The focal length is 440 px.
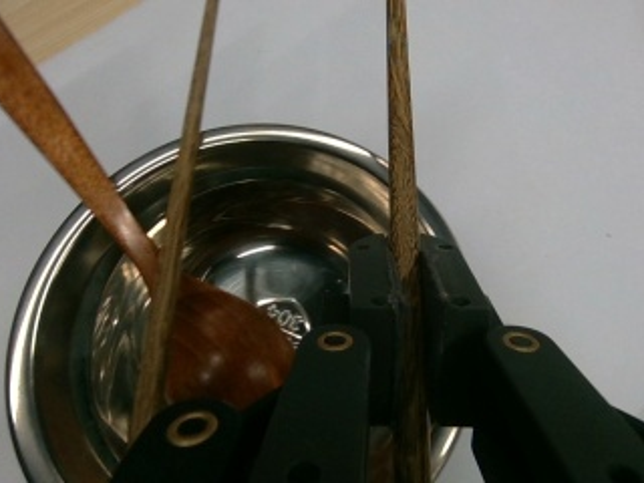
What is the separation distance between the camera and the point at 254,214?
0.573 ft

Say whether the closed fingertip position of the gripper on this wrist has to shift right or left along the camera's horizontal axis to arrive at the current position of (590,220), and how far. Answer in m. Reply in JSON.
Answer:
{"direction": "right", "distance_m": 0.103}

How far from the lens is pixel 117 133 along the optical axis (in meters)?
0.219

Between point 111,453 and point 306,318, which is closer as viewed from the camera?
point 111,453

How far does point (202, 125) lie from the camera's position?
21.8 centimetres

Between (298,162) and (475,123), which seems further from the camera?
(475,123)

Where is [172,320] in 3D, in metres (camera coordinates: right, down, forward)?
(-0.044, 0.024, 0.134)

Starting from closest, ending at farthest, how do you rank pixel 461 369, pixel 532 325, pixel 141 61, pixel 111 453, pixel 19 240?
1. pixel 461 369
2. pixel 111 453
3. pixel 532 325
4. pixel 19 240
5. pixel 141 61

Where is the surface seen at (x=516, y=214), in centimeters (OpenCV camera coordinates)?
(8.9, -1.2, 19.2)

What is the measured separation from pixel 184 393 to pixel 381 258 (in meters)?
0.077

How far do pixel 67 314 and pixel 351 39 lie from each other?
0.184 m

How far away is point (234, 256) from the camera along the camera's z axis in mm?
184

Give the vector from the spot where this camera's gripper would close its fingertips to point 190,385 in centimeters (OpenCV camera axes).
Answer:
(-5.9, 3.6, 2.2)

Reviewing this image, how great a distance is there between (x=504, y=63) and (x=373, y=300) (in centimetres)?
19.7

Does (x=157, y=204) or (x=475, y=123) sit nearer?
(x=157, y=204)

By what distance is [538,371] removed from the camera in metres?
0.061

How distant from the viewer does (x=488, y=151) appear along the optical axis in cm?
20.4

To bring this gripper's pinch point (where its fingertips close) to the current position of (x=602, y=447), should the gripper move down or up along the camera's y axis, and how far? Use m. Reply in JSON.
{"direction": "down", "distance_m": 0.016}

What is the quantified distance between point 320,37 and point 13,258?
17.9cm

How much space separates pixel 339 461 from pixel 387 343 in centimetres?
3.1

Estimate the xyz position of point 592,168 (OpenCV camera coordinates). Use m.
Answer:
(0.130, -0.035, 0.198)

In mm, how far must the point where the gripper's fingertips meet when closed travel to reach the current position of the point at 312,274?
75

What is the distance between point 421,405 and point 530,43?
0.219 metres

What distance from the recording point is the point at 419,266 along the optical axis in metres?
0.095

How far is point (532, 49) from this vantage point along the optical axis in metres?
0.224

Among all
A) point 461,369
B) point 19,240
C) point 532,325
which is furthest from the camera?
point 19,240

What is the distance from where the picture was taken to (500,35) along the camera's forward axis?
0.749 ft
